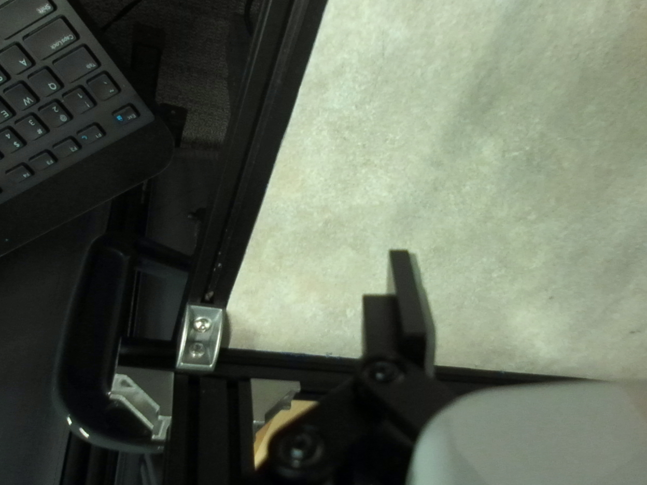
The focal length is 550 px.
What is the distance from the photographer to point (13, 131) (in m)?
0.374

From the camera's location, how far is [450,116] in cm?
23.8

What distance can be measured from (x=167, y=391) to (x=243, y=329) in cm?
5.0

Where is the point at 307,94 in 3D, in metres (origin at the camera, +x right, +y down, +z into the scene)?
(-0.006, -0.059, 0.221)

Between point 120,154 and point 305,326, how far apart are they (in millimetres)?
198

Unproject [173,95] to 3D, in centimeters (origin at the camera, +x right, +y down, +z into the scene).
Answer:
(-29.8, -29.4, 112.2)

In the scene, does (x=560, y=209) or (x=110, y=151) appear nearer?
(x=560, y=209)

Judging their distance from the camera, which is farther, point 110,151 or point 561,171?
point 110,151

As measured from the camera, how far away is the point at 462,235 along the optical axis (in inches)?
11.17

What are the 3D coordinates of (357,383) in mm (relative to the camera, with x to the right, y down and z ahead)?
(7, 27, 105)

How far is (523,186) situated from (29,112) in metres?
0.311

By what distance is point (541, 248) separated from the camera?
300 mm

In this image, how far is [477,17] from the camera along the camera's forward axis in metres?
0.213

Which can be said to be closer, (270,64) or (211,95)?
(270,64)

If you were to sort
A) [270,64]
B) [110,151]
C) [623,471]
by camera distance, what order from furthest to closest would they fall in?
[110,151]
[270,64]
[623,471]

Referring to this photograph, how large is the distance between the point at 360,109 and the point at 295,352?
0.500ft

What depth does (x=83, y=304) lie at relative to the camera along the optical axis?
0.351 metres

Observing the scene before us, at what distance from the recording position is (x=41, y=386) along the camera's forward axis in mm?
649

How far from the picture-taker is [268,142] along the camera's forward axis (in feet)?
0.763

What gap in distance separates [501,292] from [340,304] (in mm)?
95

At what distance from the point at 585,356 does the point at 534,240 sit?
0.133m

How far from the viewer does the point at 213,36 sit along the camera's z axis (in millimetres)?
1063

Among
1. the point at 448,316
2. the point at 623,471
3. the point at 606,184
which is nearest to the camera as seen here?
the point at 623,471
